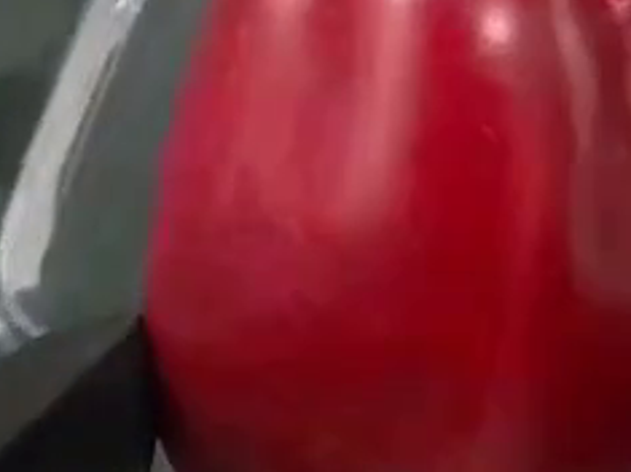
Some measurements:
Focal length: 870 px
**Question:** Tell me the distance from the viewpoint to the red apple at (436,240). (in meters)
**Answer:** 0.080

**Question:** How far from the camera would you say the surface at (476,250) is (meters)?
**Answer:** 0.079

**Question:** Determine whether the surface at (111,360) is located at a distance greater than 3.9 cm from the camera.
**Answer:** yes

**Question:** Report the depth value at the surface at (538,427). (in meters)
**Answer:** 0.085

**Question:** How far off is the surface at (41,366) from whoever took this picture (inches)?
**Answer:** 3.2

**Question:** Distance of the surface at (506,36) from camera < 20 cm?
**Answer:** yes

